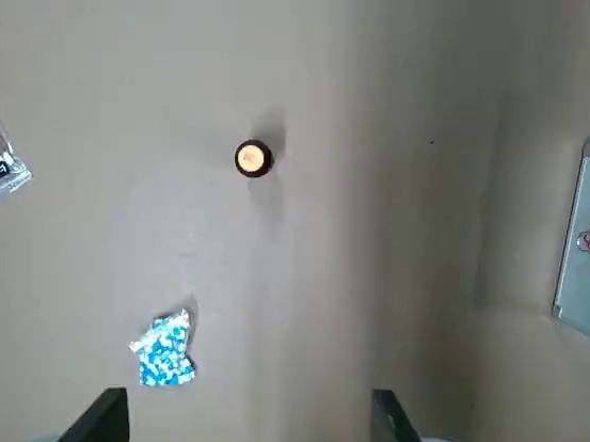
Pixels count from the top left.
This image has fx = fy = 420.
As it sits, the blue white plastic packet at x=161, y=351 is 2.2 centimetres tall.
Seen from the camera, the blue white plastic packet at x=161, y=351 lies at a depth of 60.9 centimetres.
